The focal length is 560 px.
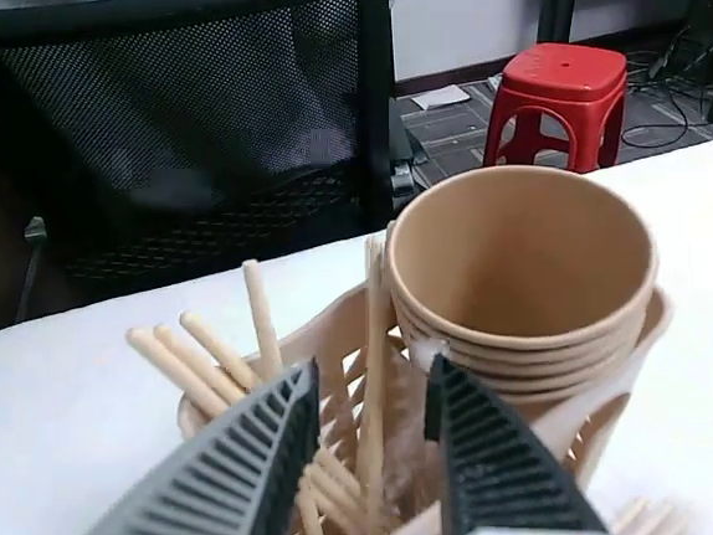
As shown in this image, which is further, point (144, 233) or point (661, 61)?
point (661, 61)

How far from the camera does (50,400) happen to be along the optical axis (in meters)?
0.377

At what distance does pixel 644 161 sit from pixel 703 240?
0.112m

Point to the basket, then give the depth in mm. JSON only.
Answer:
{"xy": [649, 337], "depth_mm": 176}

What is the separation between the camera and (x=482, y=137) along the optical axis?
1842 mm

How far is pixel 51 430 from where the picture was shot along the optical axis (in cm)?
35.8

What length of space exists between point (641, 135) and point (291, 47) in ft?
5.313

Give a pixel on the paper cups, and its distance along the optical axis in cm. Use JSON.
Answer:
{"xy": [524, 256], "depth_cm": 21.0}

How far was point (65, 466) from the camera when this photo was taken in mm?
337

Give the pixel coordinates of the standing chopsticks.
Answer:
(201, 355)

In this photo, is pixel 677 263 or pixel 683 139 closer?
pixel 677 263

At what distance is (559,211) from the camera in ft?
0.629

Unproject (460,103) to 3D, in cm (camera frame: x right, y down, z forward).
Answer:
(37.4, -59.1, 203.1)

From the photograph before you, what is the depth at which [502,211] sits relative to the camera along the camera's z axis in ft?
0.660

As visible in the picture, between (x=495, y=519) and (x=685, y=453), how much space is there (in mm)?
280

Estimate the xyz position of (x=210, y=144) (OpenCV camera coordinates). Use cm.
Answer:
(-15.8, -13.3, 60.5)

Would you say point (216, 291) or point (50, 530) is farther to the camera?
point (216, 291)

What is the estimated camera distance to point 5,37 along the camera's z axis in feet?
1.456

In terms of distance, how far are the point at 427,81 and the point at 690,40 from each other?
90.0 cm

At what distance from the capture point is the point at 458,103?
203.1cm
